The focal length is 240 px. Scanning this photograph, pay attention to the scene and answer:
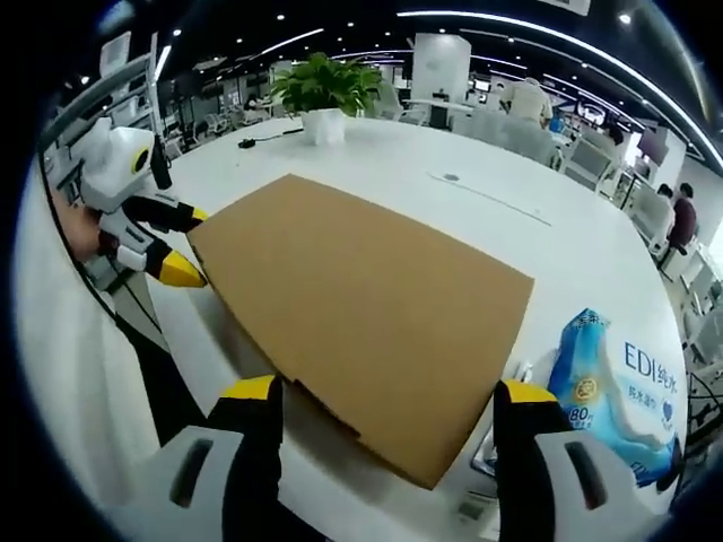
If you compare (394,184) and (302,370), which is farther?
(394,184)

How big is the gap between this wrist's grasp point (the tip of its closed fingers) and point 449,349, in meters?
0.03

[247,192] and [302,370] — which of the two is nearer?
[302,370]

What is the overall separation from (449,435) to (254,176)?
2.132ft

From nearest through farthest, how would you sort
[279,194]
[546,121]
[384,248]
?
[384,248]
[279,194]
[546,121]

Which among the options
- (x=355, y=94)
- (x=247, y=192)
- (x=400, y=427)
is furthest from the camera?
(x=355, y=94)

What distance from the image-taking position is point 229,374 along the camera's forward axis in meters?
0.19

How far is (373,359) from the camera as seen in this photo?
0.357 feet

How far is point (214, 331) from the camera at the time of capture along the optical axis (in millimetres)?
217

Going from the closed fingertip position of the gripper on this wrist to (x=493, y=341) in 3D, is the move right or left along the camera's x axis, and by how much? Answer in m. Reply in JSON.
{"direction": "right", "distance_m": 0.050}

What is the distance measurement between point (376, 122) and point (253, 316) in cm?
119.3

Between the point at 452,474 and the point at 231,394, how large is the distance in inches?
6.75

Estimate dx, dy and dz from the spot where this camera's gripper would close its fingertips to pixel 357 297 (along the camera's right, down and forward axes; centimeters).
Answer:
(-2.4, -4.3, 0.7)

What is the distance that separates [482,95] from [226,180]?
5.83 metres

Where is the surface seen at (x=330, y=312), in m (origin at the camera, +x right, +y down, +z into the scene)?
(-0.027, 0.020, 0.127)

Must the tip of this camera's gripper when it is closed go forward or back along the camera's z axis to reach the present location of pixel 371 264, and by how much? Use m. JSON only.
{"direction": "forward", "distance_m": 0.025}

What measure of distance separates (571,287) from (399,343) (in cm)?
32.4

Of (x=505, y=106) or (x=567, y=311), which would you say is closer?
(x=567, y=311)

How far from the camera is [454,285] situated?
0.14 meters

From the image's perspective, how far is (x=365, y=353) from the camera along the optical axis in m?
0.11

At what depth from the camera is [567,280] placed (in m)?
0.29

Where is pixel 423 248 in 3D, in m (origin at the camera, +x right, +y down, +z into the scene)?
(0.030, -0.018, 0.163)

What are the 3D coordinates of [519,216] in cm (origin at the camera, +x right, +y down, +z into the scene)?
(27.7, -11.8, 40.7)

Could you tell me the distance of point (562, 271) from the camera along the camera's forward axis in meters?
0.30

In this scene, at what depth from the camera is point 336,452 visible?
5.86 inches

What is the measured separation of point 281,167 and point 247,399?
24.20 inches

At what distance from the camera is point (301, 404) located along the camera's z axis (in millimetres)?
175
